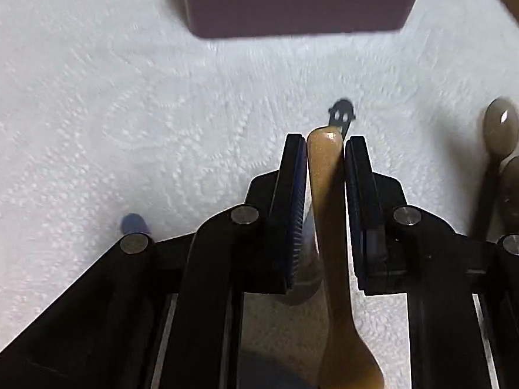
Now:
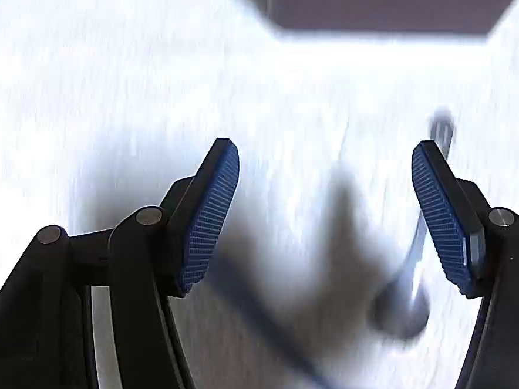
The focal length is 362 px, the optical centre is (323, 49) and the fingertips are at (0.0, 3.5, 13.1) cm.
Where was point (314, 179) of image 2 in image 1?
[219, 162]
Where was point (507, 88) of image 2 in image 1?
[418, 72]
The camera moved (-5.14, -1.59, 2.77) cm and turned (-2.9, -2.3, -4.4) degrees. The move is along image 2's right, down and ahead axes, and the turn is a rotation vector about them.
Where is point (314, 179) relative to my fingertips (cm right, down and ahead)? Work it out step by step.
Match in image 1: (219, 162)
Lens distortion: too large to triangulate
Depth: about 17.2 cm
Right of the camera: about -0.4 cm
Down from the camera: about 6.5 cm
Offset = (right, down, depth) - fingertips = (-0.4, 6.5, 17.2) - (0.0, 3.5, 13.1) = (-0.4, 3.0, 4.1) cm
Would the fingertips close on that exact spot? no
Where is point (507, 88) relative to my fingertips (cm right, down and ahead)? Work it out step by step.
Match in image 1: (418, 72)
Lens distortion: too large to triangulate
Depth: about 23.7 cm
Right of the camera: about 13.4 cm
Down from the camera: about 2.9 cm
Offset = (right, down, depth) - fingertips = (13.4, 2.9, 23.7) - (0.0, 3.5, 13.1) = (13.4, -0.6, 10.6) cm
Would the fingertips close on that exact spot? no
